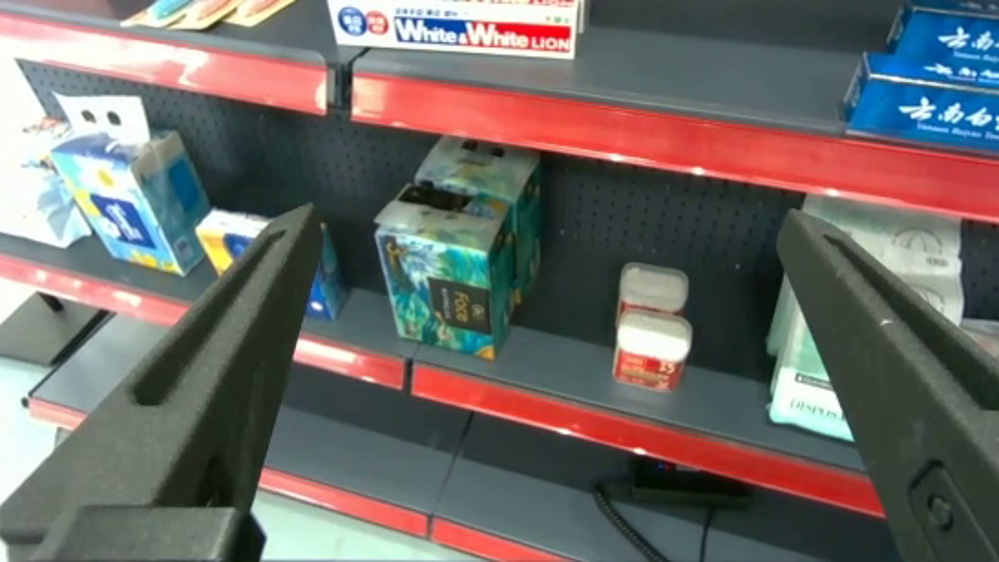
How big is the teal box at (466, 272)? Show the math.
Actual size ≈ 14.4 cm
Endpoints: (384, 272), (512, 272)
Size in pixels = 512 - 384 = 128 px
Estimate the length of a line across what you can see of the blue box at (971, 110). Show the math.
Actual size ≈ 5.0 cm
Endpoints: (967, 146), (977, 66)
Size in pixels = sqrt((977 - 967)^2 + (146 - 66)^2) = 81 px
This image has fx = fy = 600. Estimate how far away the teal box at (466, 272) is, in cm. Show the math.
Depth = focal length * actual size / size in pixels = 600 * 14.4 / 128 = 67.5 cm
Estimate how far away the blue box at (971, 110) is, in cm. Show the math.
Depth = focal length * actual size / size in pixels = 600 * 5.0 / 81 = 37.0 cm
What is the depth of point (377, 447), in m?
0.992
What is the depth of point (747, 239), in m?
0.810
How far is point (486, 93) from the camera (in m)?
0.455
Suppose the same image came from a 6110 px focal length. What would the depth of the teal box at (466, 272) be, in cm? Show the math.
Depth = focal length * actual size / size in pixels = 6110 * 14.4 / 128 = 687.4 cm
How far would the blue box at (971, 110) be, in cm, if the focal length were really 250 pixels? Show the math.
Depth = focal length * actual size / size in pixels = 250 * 5.0 / 81 = 15.4 cm
